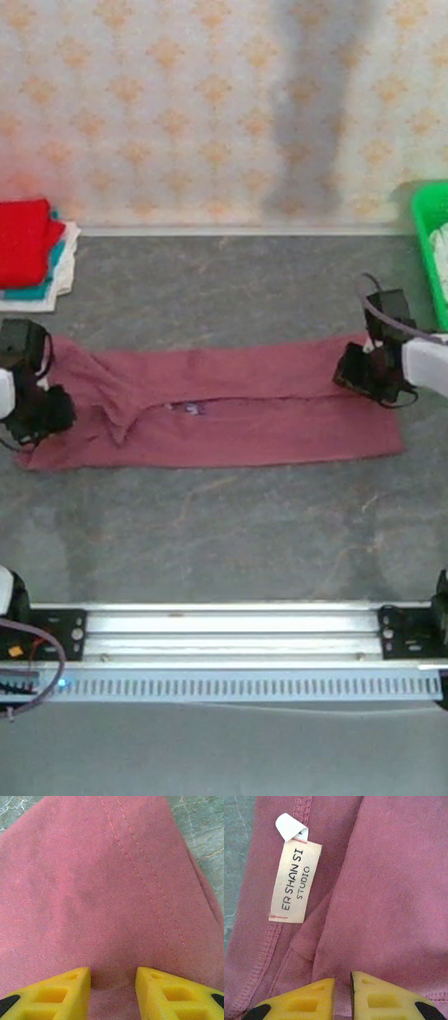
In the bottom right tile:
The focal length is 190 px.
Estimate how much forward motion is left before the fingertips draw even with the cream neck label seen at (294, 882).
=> 1.7 centimetres
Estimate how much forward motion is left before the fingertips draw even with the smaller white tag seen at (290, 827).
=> 2.1 centimetres
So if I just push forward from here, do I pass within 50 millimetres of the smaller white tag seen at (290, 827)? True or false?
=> false
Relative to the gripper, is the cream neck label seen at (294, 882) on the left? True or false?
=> true
